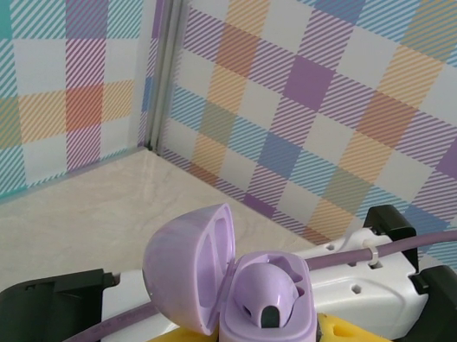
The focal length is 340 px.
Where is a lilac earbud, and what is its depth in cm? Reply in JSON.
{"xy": [265, 295], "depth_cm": 6.5}
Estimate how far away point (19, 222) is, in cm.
55.4
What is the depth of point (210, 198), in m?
0.79
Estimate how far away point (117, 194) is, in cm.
68.8
